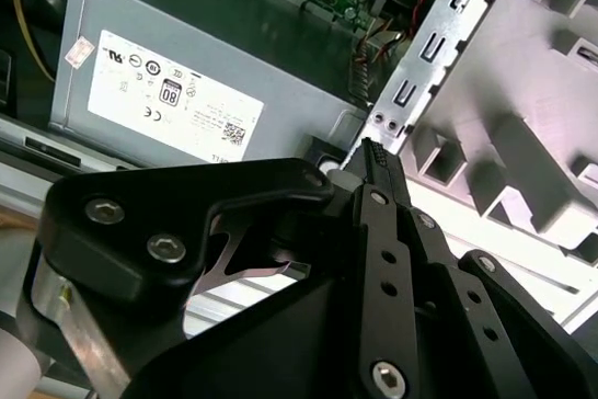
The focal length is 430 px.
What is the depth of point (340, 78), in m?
0.227
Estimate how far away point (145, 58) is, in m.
0.197
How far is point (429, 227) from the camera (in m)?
0.124
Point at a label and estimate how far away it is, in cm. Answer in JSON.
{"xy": [148, 93], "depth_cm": 20.5}
